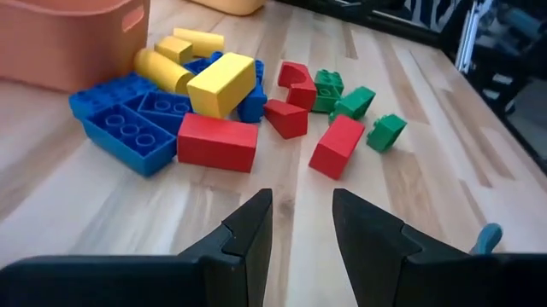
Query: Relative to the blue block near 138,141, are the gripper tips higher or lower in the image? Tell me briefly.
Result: The gripper tips are lower in the image.
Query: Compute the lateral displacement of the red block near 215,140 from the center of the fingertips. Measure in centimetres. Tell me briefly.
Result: 5.6 centimetres to the left or so.
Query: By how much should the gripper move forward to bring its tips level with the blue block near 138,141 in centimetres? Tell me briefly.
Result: About 10.0 centimetres.
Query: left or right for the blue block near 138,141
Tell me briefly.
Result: Left!
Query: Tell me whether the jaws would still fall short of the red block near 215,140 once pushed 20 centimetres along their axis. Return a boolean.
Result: false
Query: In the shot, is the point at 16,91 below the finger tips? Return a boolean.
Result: False.
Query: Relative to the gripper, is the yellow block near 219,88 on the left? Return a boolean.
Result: true
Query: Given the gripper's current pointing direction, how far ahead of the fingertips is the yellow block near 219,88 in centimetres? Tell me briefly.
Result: Still 12.6 centimetres.
